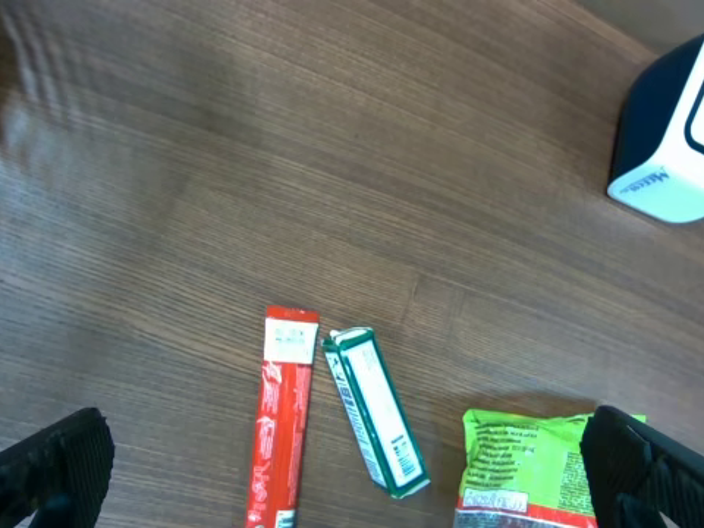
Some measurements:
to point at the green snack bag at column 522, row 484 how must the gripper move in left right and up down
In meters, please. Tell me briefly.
Translate 0.112 m to the right and 0.190 m down.

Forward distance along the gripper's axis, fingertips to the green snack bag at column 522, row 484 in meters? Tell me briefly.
Still 0.142 m.

